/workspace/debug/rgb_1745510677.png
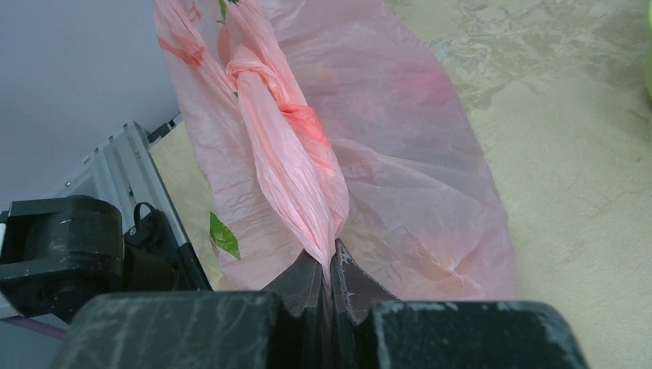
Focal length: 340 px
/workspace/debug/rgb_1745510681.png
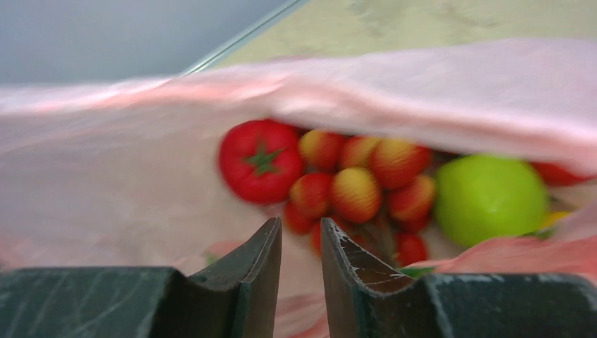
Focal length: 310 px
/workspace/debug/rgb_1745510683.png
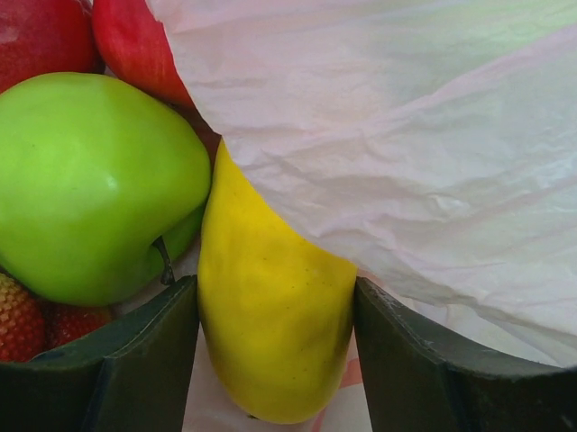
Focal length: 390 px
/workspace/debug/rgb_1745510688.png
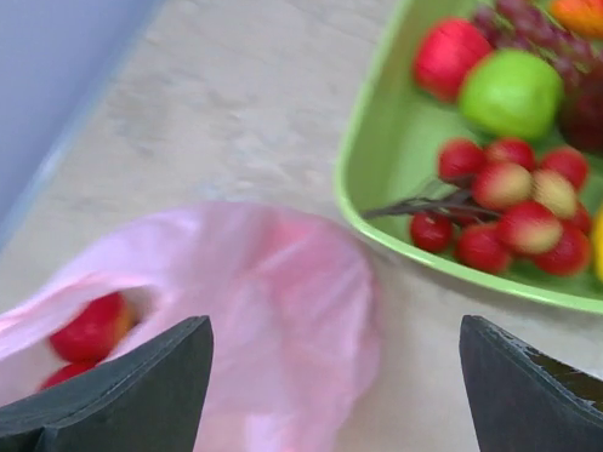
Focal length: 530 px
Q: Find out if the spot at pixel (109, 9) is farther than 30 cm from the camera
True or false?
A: true
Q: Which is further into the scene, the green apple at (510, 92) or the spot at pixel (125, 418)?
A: green apple at (510, 92)
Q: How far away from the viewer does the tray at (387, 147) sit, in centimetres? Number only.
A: 47.1
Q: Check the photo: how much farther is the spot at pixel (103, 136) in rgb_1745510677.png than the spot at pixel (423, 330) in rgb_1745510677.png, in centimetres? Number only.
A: 48.2
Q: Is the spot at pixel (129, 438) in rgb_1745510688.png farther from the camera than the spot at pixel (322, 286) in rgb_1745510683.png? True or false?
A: false
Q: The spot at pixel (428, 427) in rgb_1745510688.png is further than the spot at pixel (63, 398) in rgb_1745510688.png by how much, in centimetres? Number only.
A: 31.7
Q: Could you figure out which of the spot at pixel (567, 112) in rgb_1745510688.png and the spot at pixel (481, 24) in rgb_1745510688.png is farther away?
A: spot at pixel (481, 24) in rgb_1745510688.png
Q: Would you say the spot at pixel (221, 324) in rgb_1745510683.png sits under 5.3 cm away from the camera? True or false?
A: false
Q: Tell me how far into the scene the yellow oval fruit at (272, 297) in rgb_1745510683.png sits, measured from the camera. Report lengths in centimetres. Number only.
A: 11.2
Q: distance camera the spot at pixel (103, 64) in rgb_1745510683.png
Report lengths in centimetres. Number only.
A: 14.3
